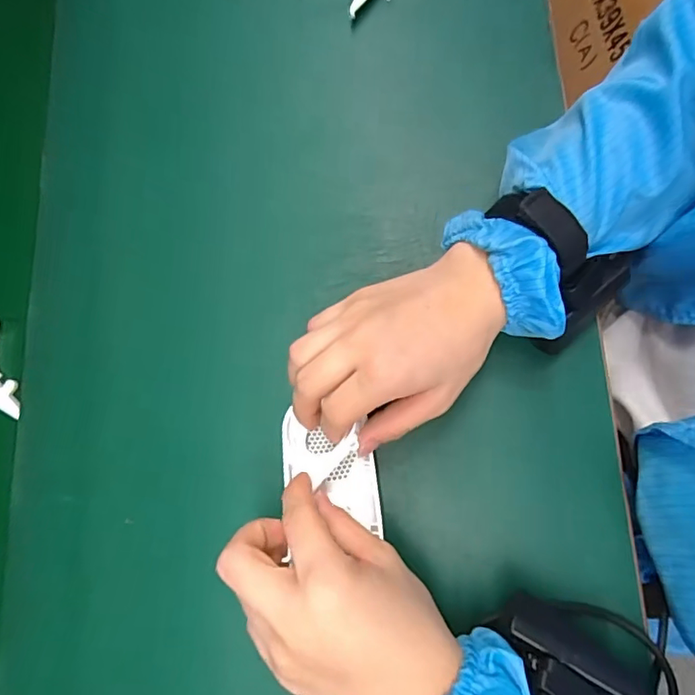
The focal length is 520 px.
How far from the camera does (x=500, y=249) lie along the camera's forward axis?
0.27 metres

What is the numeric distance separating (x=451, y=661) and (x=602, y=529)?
0.468ft

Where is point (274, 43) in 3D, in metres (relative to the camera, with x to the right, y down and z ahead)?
(-0.055, -0.238, 0.398)

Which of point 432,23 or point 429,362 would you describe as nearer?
point 429,362

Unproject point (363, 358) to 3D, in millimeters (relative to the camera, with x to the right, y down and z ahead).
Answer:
(10, 5, 271)

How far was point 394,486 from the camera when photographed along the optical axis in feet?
1.09

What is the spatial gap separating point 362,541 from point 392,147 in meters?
0.27

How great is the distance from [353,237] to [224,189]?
0.333 feet

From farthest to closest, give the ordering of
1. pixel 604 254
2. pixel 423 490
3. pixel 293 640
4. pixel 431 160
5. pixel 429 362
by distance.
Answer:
pixel 431 160 > pixel 423 490 > pixel 604 254 > pixel 429 362 > pixel 293 640

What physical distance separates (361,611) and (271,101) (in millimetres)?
351

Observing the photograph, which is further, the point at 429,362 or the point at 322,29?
the point at 322,29

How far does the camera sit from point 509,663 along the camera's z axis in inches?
9.66

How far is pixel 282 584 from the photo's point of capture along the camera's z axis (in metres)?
0.24

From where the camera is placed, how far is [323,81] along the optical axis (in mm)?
395

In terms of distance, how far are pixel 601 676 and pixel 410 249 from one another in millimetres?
266

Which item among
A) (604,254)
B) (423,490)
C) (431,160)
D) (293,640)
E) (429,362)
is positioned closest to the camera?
(293,640)

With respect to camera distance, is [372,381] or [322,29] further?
[322,29]

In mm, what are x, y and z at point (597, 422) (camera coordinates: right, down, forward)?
(166, 49, 328)

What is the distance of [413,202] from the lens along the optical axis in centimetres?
36.3

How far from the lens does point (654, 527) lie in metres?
0.28

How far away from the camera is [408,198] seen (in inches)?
14.33

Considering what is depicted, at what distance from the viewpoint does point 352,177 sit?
37.6cm

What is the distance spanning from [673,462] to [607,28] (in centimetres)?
58.5
